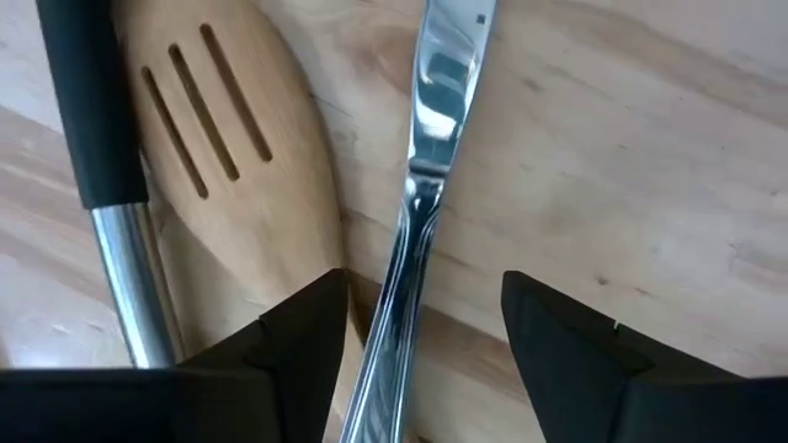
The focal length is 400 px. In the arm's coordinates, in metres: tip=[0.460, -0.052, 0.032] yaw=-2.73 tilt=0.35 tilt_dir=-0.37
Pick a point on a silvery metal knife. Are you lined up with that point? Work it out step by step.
Silvery metal knife: at (419, 209)
Where the gripper would land: (442, 279)
Error right in the picture ≈ -0.005 m
Error up in the picture ≈ 0.023 m
Picture right, in the arm's axes = (cos(yaw), sin(yaw)) = (cos(-2.73), sin(-2.73)) = (-0.916, -0.400)
Picture up, in the arm's axes = (-sin(yaw), cos(yaw)) = (0.400, -0.916)
Move = error right × picture right + error up × picture up = -0.005 × (-0.916, -0.400) + 0.023 × (0.400, -0.916) = (0.014, -0.019) m
New position = tip + move = (0.460, -0.052) + (0.014, -0.019) = (0.474, -0.071) m
Length of the move = √(0.014² + (-0.019)²) = 0.024 m
Lined up (within 0.02 m)? 0.024 ≥ 0.02, so no
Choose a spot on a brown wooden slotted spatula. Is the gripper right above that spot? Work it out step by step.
Brown wooden slotted spatula: at (228, 159)
Where the gripper would land: (442, 279)
Error right in the picture ≈ -0.063 m
Error up in the picture ≈ 0.037 m
Picture right, in the arm's axes = (cos(yaw), sin(yaw)) = (cos(-2.73), sin(-2.73)) = (-0.916, -0.400)
Picture up, in the arm's axes = (-sin(yaw), cos(yaw)) = (0.400, -0.916)
Move = error right × picture right + error up × picture up = -0.063 × (-0.916, -0.400) + 0.037 × (0.400, -0.916) = (0.073, -0.009) m
New position = tip + move = (0.460, -0.052) + (0.073, -0.009) = (0.533, -0.061) m
Length of the move = √(0.073² + (-0.009)²) = 0.074 m
Lined up (within 0.02 m)? 0.074 ≥ 0.02, so no
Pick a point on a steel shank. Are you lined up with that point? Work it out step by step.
Steel shank: at (133, 286)
Where the gripper would land: (442, 279)
Error right in the picture ≈ -0.096 m
Error up in the picture ≈ -0.003 m
Picture right, in the arm's axes = (cos(yaw), sin(yaw)) = (cos(-2.73), sin(-2.73)) = (-0.916, -0.400)
Picture up, in the arm's axes = (-sin(yaw), cos(yaw)) = (0.400, -0.916)
Move = error right × picture right + error up × picture up = -0.096 × (-0.916, -0.400) + (-0.003) × (0.400, -0.916) = (0.087, 0.041) m
New position = tip + move = (0.460, -0.052) + (0.087, 0.041) = (0.547, -0.011) m
Length of the move = √(0.087² + 0.041²) = 0.096 m
Lined up (within 0.02 m)? 0.096 ≥ 0.02, so no
